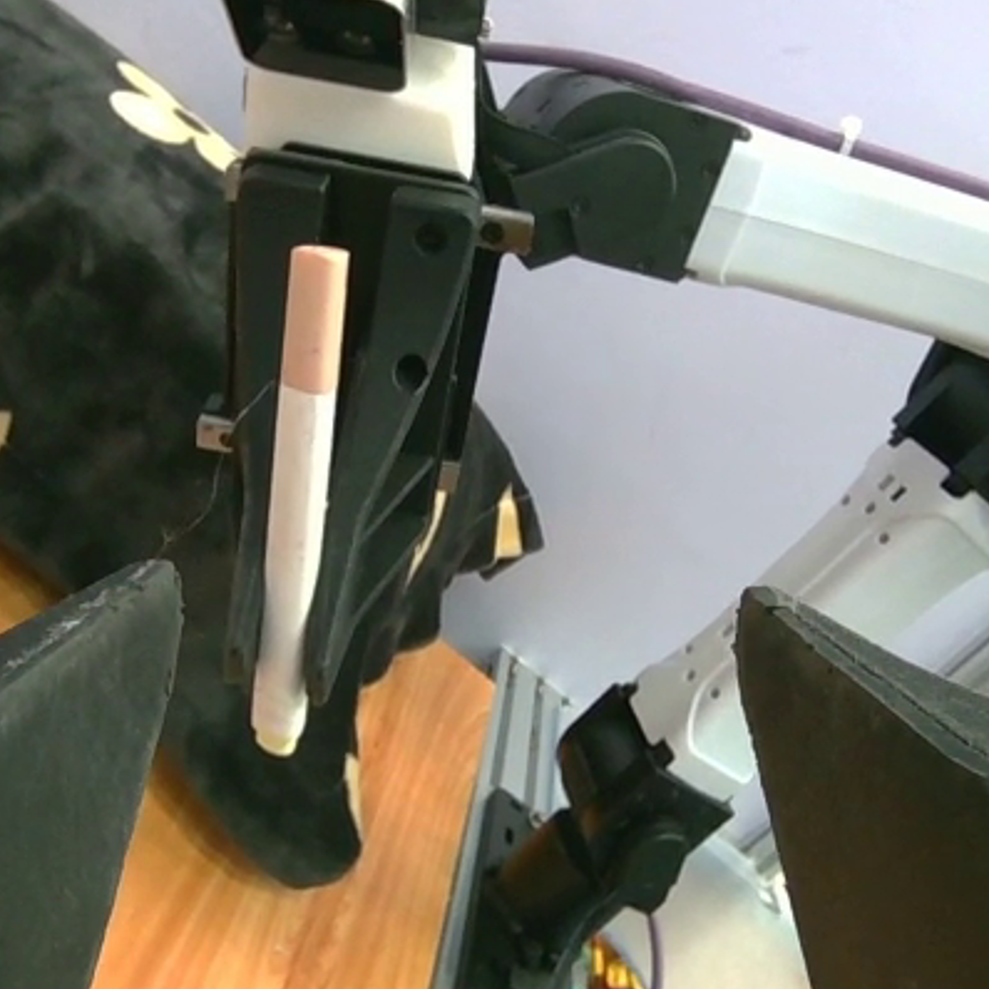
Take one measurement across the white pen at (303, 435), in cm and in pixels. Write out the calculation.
Real size ≈ 12.1 cm
Edges: (276, 754), (320, 246)
Size in pixels = √((320 − 276)² + (754 − 246)²) = 510 px
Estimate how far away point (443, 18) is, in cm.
22.5
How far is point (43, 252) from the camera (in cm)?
46.6
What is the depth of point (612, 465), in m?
0.797
